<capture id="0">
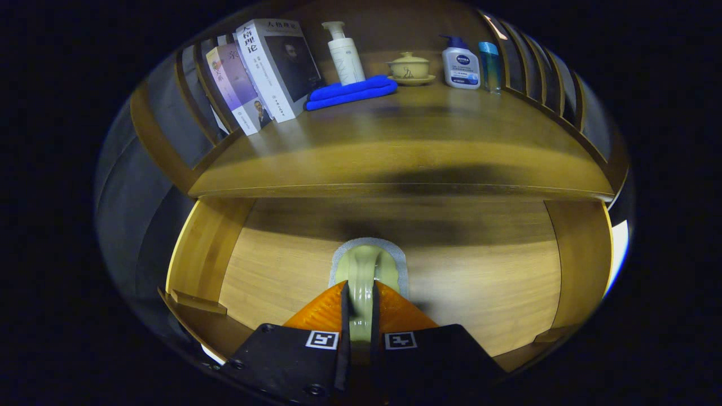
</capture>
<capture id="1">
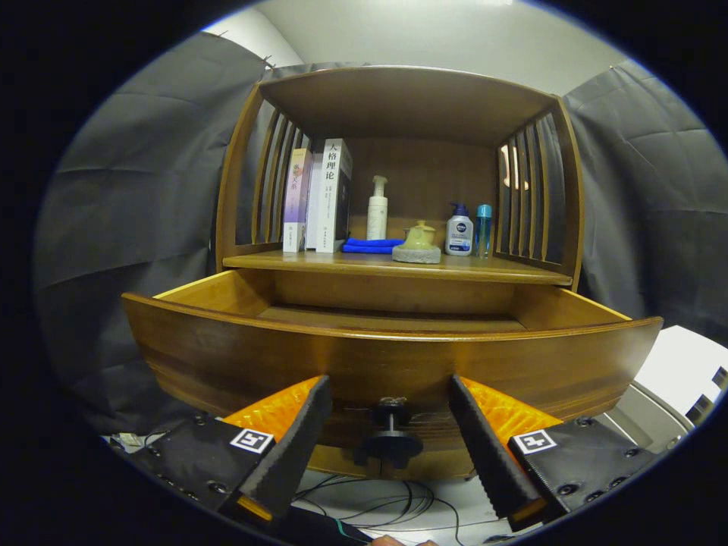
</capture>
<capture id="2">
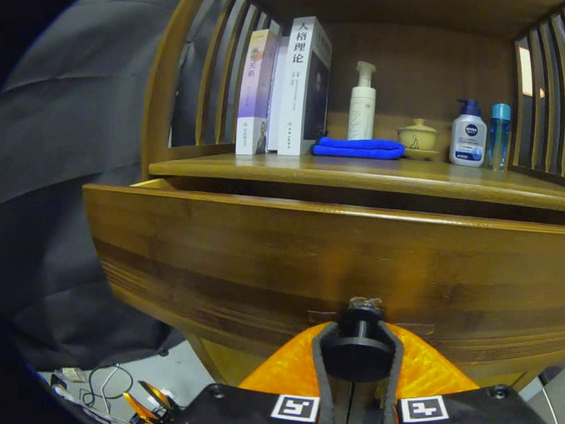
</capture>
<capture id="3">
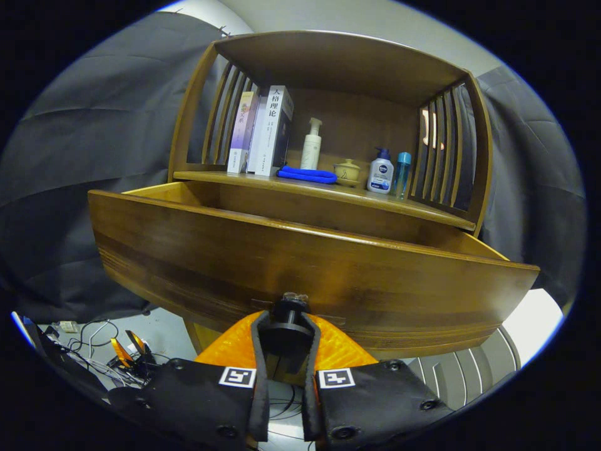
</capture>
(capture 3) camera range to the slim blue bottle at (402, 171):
48.1 centimeters
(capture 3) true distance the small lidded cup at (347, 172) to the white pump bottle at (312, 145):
11.9 centimeters
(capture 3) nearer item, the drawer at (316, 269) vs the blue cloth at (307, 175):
the drawer
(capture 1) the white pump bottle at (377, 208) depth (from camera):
53.0 centimeters
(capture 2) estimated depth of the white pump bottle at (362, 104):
39.8 centimeters
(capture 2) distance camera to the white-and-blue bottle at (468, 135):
34.8 centimeters
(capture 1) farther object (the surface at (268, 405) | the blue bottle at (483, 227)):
the blue bottle at (483, 227)
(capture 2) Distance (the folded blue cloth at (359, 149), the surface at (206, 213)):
28.3 centimeters
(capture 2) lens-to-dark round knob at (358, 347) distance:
9.9 centimeters
